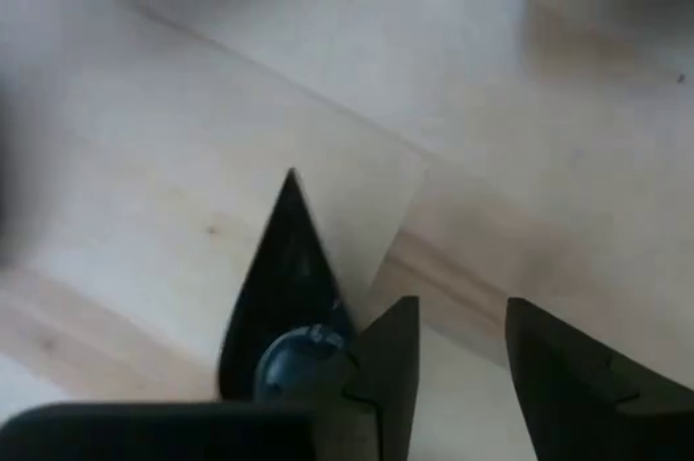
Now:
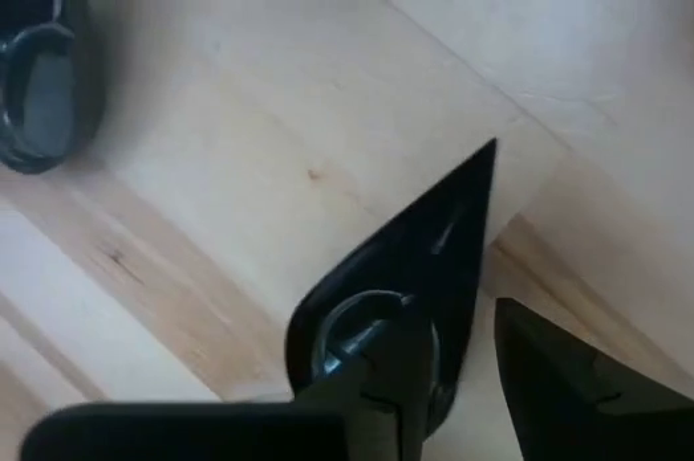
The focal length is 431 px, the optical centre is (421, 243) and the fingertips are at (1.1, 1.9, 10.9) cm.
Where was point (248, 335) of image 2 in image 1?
[184, 389]
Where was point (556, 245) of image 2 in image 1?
[441, 248]
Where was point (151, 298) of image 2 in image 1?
[89, 377]
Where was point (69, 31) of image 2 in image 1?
out of view
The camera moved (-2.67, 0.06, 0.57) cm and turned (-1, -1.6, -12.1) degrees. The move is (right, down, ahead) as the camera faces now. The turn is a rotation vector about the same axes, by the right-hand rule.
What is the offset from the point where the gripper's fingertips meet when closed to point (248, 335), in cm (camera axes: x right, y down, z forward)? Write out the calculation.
Match in image 1: (184, 389)
Lens distortion: small
With the camera's turn undone = (184, 389) rotated by (1, 1.6, 12.1) degrees = (177, 328)
Parallax in x = 177 − 248 = -71 px
Pixels from centre = 177 − 421 = -244 px
Depth = (focal length × move right − pixels from centre × move ahead) ÷ parallax = (431 × (-2.67) − (-244) × 0.57) ÷ (-71) = (-1150.77 − (-139.08)) ÷ (-71) = -1011.69 ÷ (-71) = 14.2 cm
Right of the camera = (x − centre x) × depth ÷ focal length = (248 − 421) × 14.2 ÷ 431 = -5.7 cm
Down from the camera = (y − centre y) × depth ÷ focal length = (335 − 243) × 14.2 ÷ 431 = 3.0 cm
From the fingertips = (right, down, depth) − fingertips = (-5.7, 3.0, 14.2) − (1.1, 1.9, 10.9) = (-6.8, 1.1, 3.3) cm
Between the fingers? no
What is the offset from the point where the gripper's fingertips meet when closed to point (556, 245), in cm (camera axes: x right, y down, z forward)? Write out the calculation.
Match in image 1: (441, 248)
Lens distortion: small
With the camera's turn undone = (441, 248) rotated by (1, 1.6, 12.1) degrees = (452, 246)
Parallax in x = 452 − 556 = -104 px
Pixels from centre = 452 − 421 = 31 px
Depth = (focal length × move right − pixels from centre × move ahead) ÷ parallax = (431 × (-2.67) − 31 × 0.57) ÷ (-104) = (-1150.77 − 17.67) ÷ (-104) = -1168.44 ÷ (-104) = 11.2 cm
Right of the camera = (x − centre x) × depth ÷ focal length = (556 − 421) × 11.2 ÷ 431 = 3.5 cm
Down from the camera = (y − centre y) × depth ÷ focal length = (245 − 243) × 11.2 ÷ 431 = 0.1 cm
From the fingertips = (right, down, depth) − fingertips = (3.5, 0.1, 11.2) − (1.1, 1.9, 10.9) = (2.4, -1.8, 0.3) cm
Between the fingers? maybe
